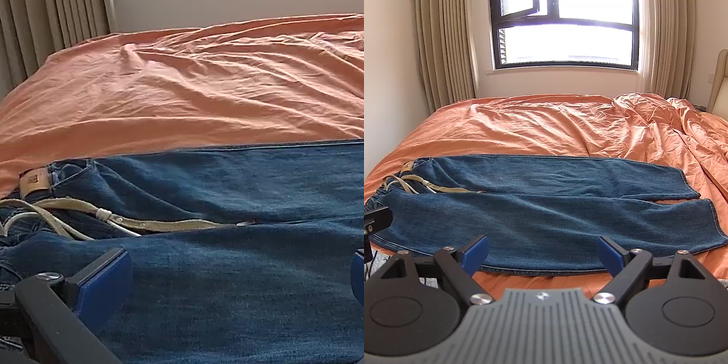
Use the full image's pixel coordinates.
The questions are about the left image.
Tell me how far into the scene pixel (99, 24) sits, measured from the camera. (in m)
The camera is 1.770 metres from pixel (99, 24).
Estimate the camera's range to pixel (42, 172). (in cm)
Its depth is about 63.6 centimetres.
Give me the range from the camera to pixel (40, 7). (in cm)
That's 174.1 centimetres.
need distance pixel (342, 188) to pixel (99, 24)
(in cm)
They're about 150.7 centimetres apart.
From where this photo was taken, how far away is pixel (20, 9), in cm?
It's about 173.1 centimetres away.
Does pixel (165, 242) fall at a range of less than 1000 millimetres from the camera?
Yep.
